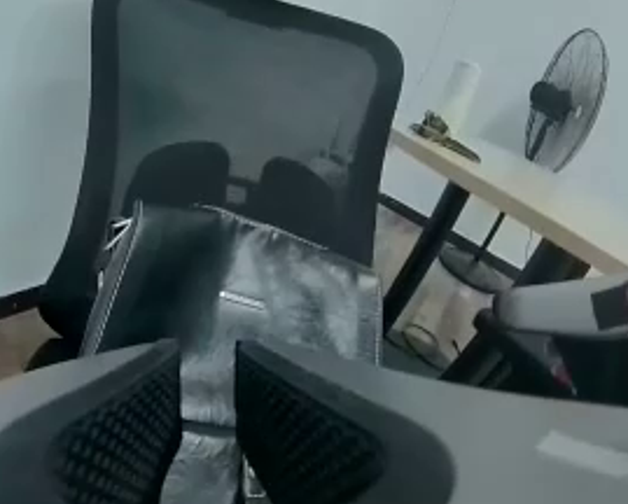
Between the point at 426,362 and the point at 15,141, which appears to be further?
the point at 426,362

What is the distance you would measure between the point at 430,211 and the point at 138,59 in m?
2.149

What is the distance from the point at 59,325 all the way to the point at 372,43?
65.5 centimetres

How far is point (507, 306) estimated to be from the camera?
0.674 ft

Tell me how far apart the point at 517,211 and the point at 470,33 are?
1937mm

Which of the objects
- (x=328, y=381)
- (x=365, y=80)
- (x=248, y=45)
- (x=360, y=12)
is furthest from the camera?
(x=360, y=12)

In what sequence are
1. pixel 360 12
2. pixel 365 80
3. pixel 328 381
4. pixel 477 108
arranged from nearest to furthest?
pixel 328 381 → pixel 365 80 → pixel 360 12 → pixel 477 108

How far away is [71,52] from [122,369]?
0.688 metres

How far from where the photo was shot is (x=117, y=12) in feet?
1.190

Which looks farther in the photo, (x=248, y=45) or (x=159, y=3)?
(x=248, y=45)

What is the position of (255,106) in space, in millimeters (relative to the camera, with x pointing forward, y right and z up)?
(478, -77, 211)

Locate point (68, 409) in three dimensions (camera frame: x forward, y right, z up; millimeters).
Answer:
(66, -52, -39)

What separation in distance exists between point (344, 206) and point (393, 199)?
1.913 m

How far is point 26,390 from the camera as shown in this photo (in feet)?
0.220

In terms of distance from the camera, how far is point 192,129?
1.412 ft

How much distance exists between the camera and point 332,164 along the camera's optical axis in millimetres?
529

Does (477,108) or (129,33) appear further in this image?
(477,108)

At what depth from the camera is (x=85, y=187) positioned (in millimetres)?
364

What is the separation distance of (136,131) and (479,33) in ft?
7.110

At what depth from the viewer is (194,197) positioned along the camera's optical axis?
1.409 ft

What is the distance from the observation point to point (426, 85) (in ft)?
6.666

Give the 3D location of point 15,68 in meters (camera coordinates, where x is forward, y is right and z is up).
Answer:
(0.407, -0.507, 0.311)

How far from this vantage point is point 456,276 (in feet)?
6.508
